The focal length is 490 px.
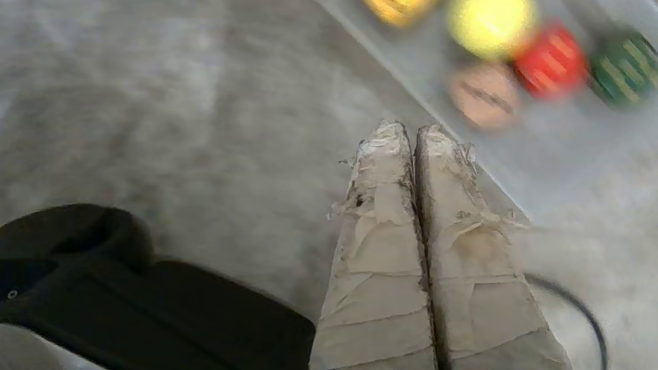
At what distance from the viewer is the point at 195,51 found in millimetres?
461

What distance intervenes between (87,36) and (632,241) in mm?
569

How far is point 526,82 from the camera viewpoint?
0.390 meters

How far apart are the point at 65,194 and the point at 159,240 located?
10.7 centimetres

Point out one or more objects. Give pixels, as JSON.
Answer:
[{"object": "black cable", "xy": [600, 337]}]

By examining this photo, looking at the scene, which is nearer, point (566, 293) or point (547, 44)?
point (547, 44)

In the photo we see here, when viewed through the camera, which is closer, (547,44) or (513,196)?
(547,44)

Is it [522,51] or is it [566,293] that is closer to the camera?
[522,51]

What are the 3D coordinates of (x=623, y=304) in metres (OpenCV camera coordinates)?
(0.315, 0.128, 0.497)

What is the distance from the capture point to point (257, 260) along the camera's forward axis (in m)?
0.534

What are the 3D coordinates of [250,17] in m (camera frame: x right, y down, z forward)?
(-0.070, -0.152, 0.442)

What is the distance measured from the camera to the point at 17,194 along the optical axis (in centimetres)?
54.3

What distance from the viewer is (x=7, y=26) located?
47.6 cm

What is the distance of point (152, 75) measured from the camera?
0.475 meters

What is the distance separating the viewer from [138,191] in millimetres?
523

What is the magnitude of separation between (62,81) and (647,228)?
596 millimetres

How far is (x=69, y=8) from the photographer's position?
0.463m

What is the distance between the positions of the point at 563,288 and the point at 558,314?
0.033m
